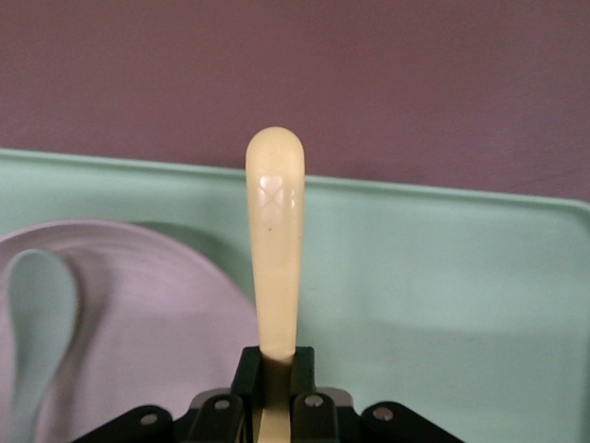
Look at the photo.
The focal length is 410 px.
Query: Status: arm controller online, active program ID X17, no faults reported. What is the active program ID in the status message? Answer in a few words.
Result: X17
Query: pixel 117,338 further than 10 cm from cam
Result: yes
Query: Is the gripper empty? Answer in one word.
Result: No
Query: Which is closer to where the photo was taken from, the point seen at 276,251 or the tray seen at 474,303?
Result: the point seen at 276,251
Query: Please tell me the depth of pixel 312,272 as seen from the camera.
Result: approx. 22 cm
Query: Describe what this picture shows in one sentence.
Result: A black gripper holds a cream-coloured handle-like object over a pale green tray, with a light purple plate and a grey-blue spoon-shaped utensil on the left.
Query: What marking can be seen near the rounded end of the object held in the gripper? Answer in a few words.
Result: A faint X-like mark
